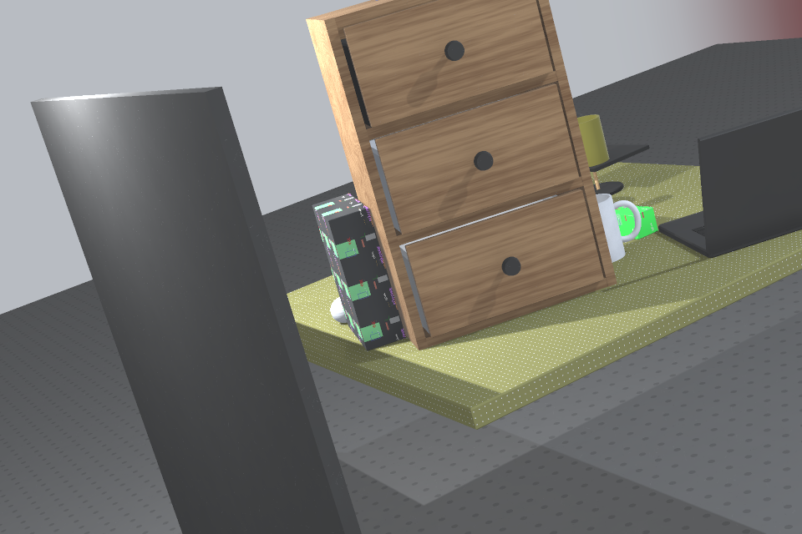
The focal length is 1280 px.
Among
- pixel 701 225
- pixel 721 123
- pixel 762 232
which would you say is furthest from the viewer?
pixel 721 123

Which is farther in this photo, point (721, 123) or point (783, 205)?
point (721, 123)

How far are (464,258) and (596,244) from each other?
0.207 m

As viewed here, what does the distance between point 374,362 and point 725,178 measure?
567 millimetres

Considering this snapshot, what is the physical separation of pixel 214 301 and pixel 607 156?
3.252 feet

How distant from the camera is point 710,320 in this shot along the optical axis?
348.8 cm

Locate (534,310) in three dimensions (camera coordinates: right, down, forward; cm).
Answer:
(19.6, 6.4, 187.5)

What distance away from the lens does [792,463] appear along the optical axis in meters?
2.599

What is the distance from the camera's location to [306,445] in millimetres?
1510

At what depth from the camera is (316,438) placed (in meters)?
1.473

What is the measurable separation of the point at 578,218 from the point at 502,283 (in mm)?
145

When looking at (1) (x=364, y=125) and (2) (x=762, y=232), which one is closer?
(1) (x=364, y=125)

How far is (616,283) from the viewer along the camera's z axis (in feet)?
6.213

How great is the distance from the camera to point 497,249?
6.010 feet

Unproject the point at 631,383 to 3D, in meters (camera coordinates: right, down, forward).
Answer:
(0.583, 0.294, 3.222)

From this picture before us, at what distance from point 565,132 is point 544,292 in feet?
0.769

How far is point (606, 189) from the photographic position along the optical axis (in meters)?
2.427

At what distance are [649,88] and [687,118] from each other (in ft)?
3.536

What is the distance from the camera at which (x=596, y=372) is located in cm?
335.5

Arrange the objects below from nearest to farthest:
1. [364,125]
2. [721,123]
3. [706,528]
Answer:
1. [364,125]
2. [706,528]
3. [721,123]

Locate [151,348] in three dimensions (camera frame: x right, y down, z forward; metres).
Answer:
(-0.393, 0.128, 2.013)

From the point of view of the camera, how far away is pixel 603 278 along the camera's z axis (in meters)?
1.875
